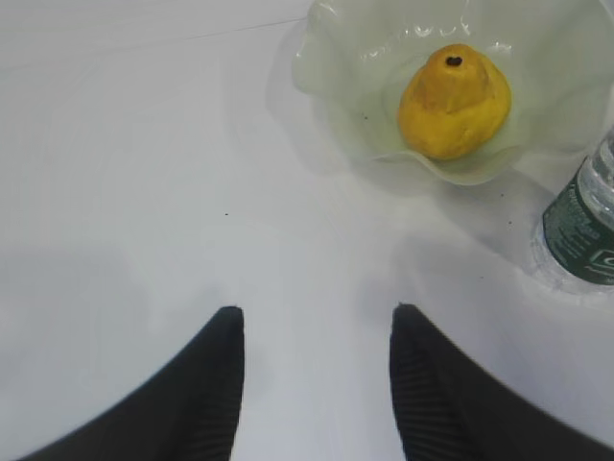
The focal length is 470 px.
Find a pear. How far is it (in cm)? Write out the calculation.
Location: (455, 102)
Endpoints: (415, 75), (491, 137)
Span in pixels = √((491 - 415)² + (137 - 75)²) = 98 px
Real span ≈ 6.6 cm
Distance from the camera = focal length × real span / span in pixels = 470 × 6.6 / 98 = 31.7 cm
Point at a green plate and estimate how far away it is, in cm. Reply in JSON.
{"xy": [335, 66], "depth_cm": 36.4}
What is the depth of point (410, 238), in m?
0.321
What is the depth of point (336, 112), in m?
0.328
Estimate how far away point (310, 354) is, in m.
0.291
